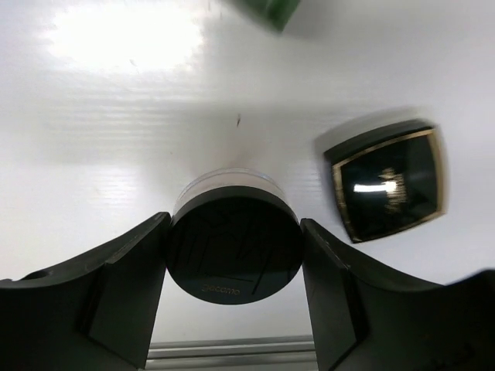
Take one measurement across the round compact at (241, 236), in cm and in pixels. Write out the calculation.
Actual span ≈ 5.5 cm
Edge pixels: (169, 236), (301, 236)
Span in the image = 301 - 169 = 132 px
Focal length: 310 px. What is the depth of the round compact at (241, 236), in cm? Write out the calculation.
Depth = focal length × actual span / span in the image = 310 × 5.5 / 132 = 12.9 cm
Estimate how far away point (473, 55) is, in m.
0.17
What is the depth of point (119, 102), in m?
0.17
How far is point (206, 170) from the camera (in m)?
0.19
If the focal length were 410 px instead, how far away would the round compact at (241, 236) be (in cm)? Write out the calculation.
Depth = focal length × actual span / span in the image = 410 × 5.5 / 132 = 17.1 cm
